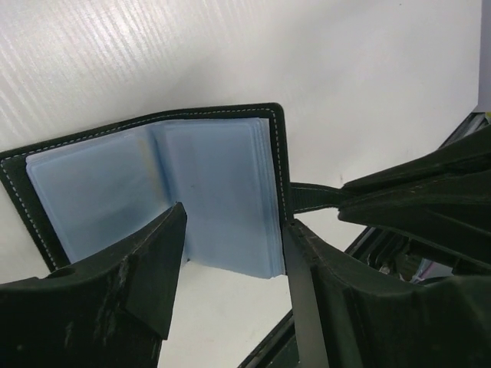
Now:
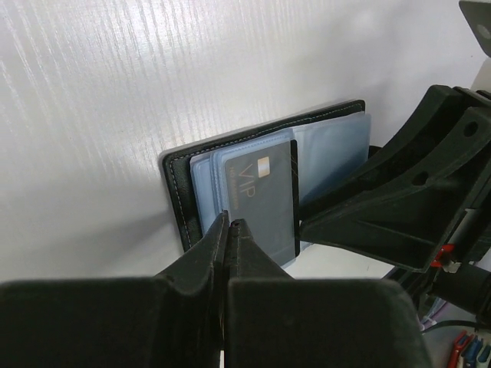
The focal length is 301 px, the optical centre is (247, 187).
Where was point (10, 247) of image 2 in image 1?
out of view
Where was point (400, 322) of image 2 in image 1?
on the gripper
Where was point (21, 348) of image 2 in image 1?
on the gripper
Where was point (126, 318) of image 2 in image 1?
on the gripper
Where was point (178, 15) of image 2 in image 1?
out of view
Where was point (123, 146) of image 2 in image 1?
out of view
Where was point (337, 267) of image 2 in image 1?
hidden
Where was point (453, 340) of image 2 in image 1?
hidden
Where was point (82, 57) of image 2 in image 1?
out of view
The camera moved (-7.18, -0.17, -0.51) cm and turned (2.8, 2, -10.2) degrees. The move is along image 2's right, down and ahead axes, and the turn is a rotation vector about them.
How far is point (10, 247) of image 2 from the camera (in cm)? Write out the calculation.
Match in image 1: out of view, so can't triangulate
Estimated depth ≈ 11.6 cm
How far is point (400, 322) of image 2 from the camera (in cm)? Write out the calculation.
Match in image 1: it moves with the camera, so can't triangulate
Estimated depth ≈ 3.0 cm
